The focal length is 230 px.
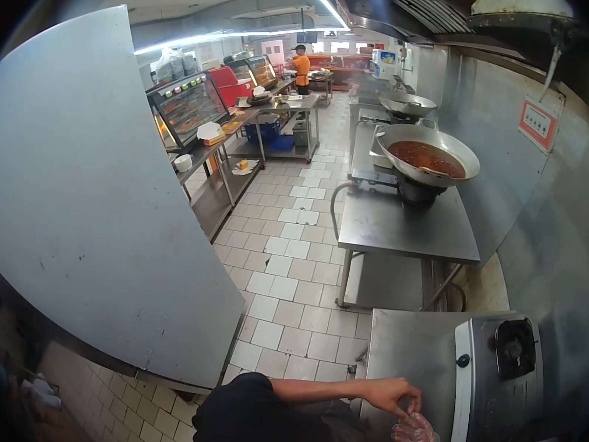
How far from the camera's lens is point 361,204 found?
106.4 centimetres

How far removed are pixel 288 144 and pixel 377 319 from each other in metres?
2.343

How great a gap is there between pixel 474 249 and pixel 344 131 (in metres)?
2.691

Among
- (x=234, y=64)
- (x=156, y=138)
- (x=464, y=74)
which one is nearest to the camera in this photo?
(x=156, y=138)

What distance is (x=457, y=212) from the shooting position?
0.964 m

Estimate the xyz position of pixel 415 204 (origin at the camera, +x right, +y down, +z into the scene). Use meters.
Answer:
(0.615, -0.091, 1.042)

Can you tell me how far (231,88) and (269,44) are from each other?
315.9cm

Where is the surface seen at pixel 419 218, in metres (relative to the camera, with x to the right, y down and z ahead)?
(0.604, -0.015, 0.982)

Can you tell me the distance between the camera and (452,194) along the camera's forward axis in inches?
41.58

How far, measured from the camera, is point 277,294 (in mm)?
1600

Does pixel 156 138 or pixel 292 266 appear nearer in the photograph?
pixel 156 138

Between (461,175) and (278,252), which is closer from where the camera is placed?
(461,175)

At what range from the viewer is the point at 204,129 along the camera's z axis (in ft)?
5.446

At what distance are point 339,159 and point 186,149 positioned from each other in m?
1.815

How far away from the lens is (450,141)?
96.9 centimetres

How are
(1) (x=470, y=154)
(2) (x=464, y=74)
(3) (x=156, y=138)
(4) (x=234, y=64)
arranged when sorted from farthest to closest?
(4) (x=234, y=64) > (2) (x=464, y=74) > (1) (x=470, y=154) > (3) (x=156, y=138)

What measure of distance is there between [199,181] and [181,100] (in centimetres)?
101.7

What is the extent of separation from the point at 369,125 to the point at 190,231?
1.571 meters

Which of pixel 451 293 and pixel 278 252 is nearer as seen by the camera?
pixel 451 293

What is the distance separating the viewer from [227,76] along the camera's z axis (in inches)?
83.95

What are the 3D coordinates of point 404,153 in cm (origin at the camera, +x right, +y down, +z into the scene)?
(53.4, -33.7, 98.2)

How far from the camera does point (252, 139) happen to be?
112.45 inches

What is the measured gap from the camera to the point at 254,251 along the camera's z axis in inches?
74.04
